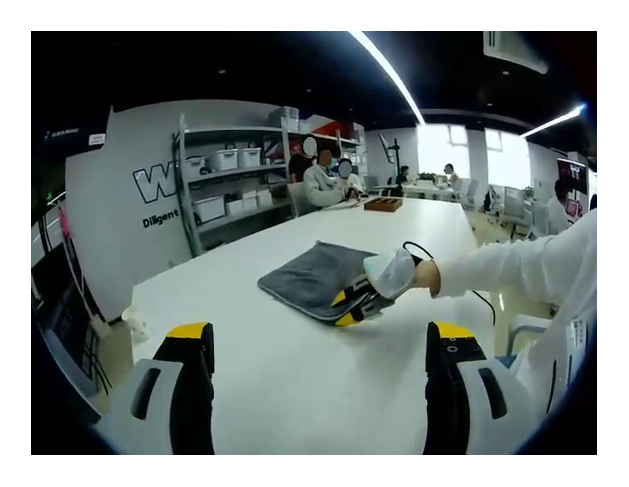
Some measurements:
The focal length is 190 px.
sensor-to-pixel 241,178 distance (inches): 105
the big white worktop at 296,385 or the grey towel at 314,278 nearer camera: big white worktop
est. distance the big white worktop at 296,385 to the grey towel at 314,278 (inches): 13
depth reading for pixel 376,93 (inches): 121
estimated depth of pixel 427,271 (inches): 11
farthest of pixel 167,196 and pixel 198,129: pixel 167,196
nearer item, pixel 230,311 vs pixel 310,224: pixel 230,311
